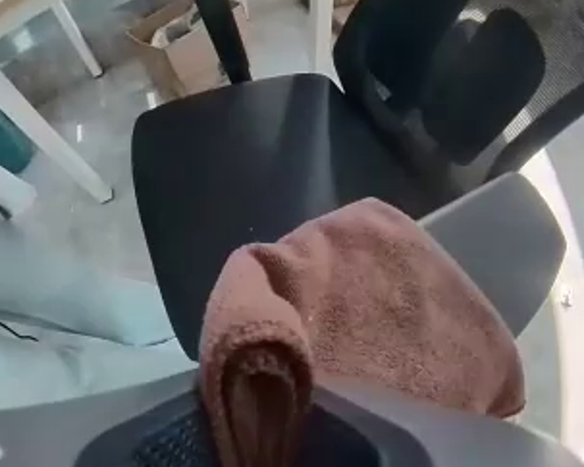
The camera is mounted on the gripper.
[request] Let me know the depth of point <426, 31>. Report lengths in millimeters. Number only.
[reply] 412
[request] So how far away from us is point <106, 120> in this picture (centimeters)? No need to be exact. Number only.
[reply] 118
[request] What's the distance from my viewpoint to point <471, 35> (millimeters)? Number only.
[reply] 359
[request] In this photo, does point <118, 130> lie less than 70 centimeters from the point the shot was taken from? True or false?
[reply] false
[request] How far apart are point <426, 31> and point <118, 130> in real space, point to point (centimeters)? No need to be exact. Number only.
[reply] 128
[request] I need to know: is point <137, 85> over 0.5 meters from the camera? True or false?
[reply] true
